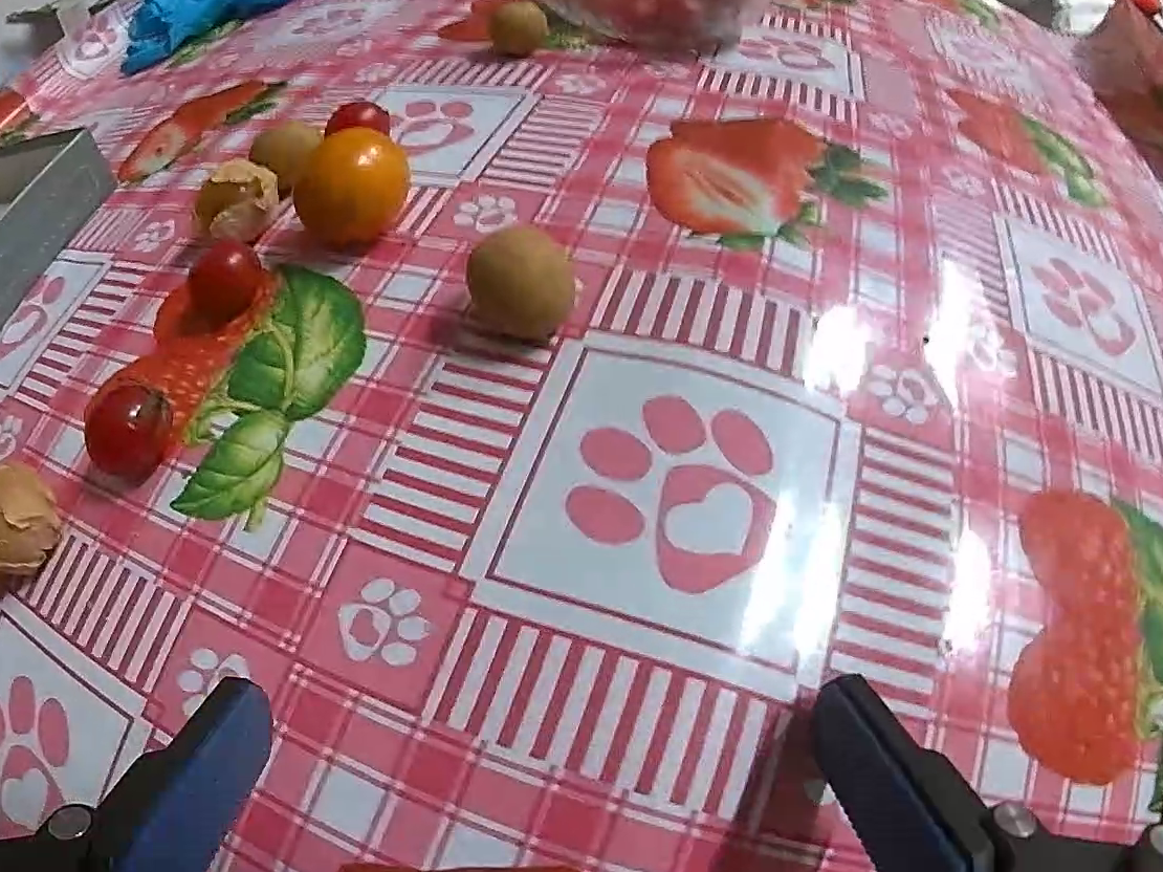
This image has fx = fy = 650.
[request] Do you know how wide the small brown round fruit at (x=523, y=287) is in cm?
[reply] Roughly 2.5 cm
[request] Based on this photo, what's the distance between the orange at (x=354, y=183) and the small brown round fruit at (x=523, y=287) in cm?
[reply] Roughly 6.4 cm
